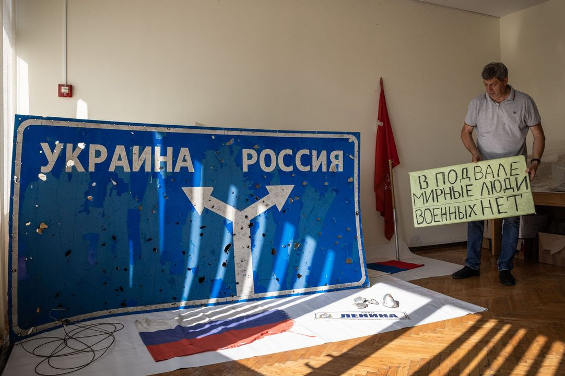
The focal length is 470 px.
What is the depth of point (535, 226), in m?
4.359
